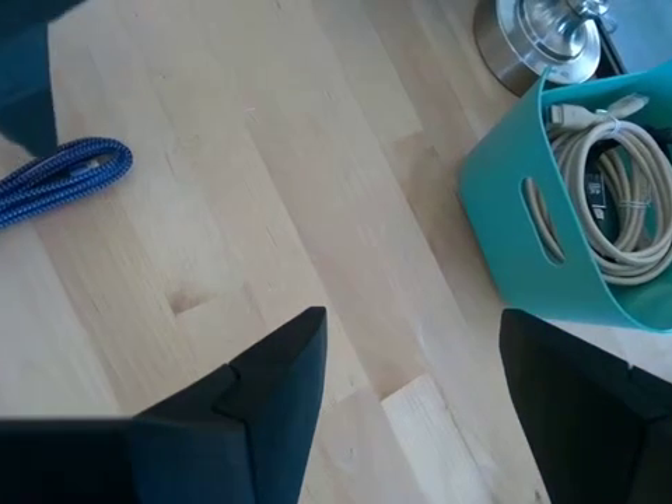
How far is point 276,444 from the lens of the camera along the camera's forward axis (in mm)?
70

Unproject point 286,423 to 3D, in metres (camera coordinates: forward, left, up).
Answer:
(0.075, 0.008, -0.028)

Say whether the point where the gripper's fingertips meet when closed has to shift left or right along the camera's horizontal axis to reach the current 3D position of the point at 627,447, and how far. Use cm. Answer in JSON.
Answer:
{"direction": "right", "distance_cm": 2.0}

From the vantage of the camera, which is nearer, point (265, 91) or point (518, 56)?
point (265, 91)

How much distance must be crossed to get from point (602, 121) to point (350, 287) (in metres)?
0.253

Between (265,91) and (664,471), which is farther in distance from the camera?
(265,91)

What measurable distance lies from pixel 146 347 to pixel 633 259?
362 millimetres

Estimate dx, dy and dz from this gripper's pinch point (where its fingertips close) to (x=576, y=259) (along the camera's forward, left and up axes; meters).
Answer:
(0.161, -0.128, 0.013)

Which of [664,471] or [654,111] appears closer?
[664,471]

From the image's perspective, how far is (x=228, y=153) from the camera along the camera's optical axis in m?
0.321

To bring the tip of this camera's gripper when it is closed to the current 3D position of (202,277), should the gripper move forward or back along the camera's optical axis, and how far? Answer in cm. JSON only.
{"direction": "forward", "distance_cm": 19.1}

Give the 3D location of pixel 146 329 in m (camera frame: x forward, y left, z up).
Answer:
(0.283, 0.112, -0.046)

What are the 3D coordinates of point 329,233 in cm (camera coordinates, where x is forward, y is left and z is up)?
(33.2, 0.4, 1.4)

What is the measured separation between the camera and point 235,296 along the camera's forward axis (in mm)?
302

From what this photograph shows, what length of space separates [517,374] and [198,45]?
0.323m

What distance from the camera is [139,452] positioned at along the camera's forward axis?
37 mm

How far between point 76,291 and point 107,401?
0.065 m

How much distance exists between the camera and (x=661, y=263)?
35.8cm

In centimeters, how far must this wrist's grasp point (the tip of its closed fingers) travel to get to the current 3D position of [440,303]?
24.9

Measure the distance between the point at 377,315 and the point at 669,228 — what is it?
261 mm

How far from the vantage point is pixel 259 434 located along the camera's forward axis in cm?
6.3

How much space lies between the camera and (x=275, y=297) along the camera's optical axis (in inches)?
12.20

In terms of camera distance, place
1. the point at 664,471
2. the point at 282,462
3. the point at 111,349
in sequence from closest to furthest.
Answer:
the point at 664,471 < the point at 282,462 < the point at 111,349

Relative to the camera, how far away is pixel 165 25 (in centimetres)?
32.6

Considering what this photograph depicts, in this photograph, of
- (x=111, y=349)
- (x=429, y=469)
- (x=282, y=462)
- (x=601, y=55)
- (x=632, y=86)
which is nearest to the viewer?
(x=282, y=462)

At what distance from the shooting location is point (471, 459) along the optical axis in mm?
329

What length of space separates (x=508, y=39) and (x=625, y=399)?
40.6 centimetres
